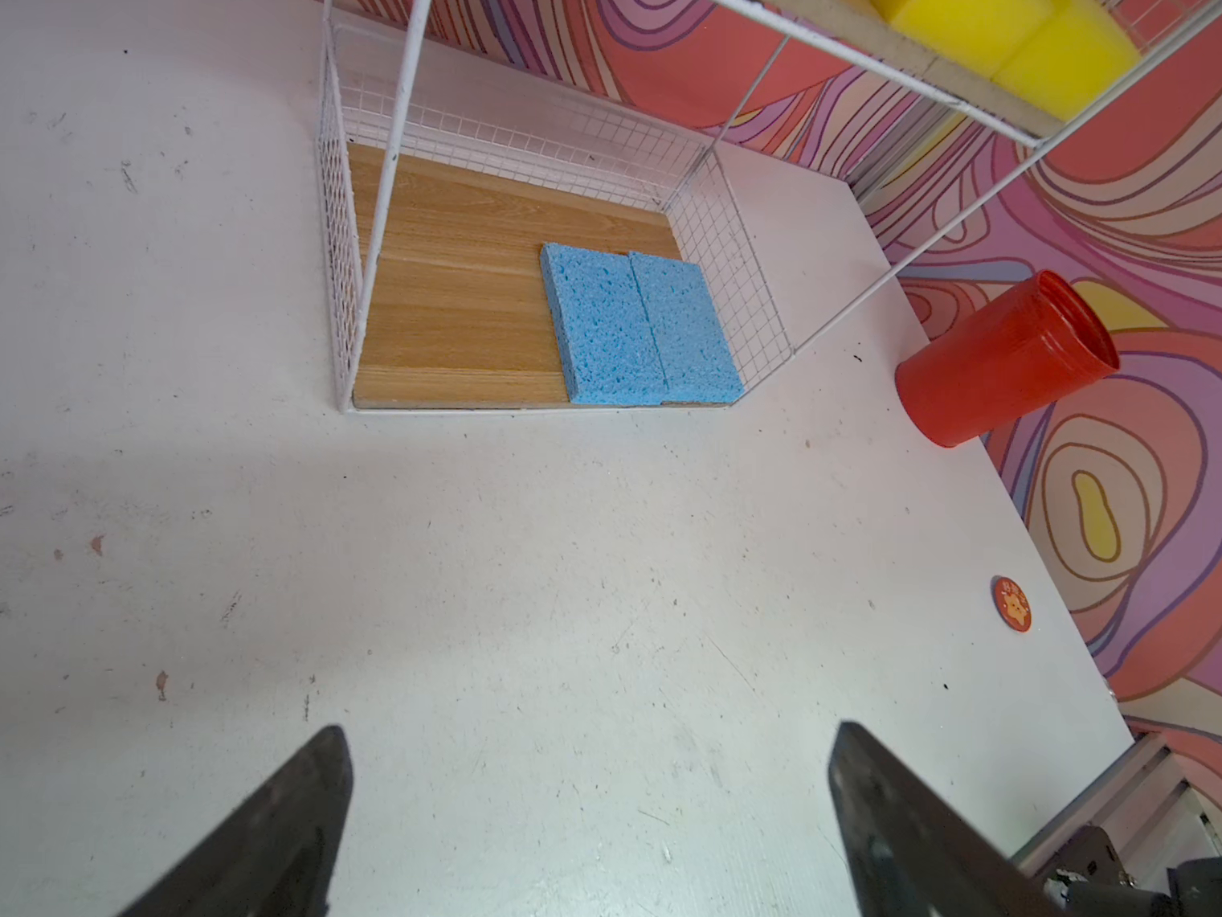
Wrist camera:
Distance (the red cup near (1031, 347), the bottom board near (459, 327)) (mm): 511
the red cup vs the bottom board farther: red cup
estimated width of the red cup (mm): 104
